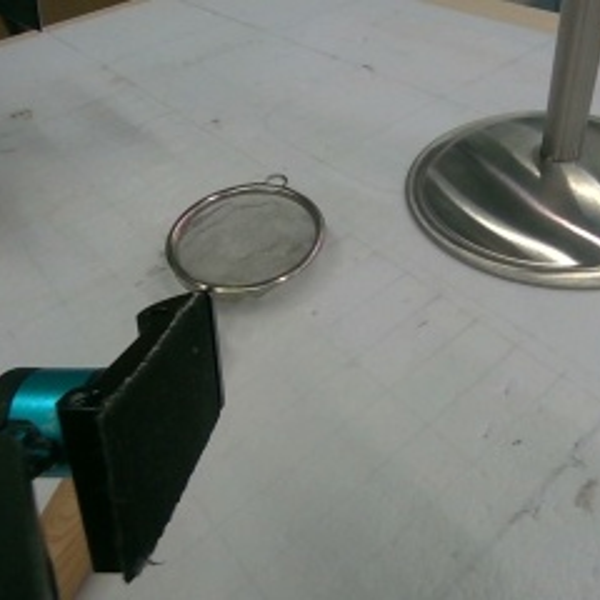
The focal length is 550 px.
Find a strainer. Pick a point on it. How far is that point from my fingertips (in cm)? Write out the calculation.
Where the fingertips would meet: pixel (407, 331), depth: about 11.2 cm
Strainer: pixel (246, 236), depth: about 26.6 cm
Forward = object depth - fingertip depth = 26.6 - 11.2 = 15.4 cm
Right of the fingertips: about -6.6 cm
Down from the fingertips: about -3.7 cm
Straight-line distance = sqrt(forward^2 + right^2 + down^2) = sqrt(15.4^2 + (-6.6)^2 + (-3.7)^2) = 17.2 cm
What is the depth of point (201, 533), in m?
0.16
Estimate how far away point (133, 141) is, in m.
0.35
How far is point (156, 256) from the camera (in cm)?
26.1
